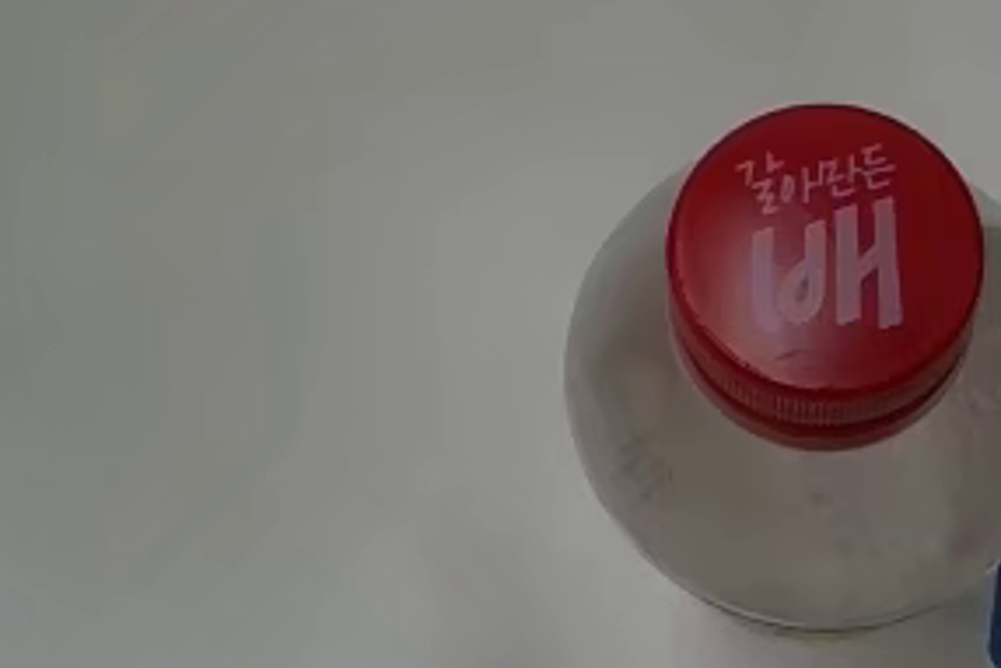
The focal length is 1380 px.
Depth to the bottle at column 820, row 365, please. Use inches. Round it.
5 inches
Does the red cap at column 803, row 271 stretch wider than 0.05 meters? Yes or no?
no
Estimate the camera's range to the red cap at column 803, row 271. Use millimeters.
129 millimeters
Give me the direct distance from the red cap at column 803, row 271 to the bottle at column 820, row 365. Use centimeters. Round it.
1 centimeter
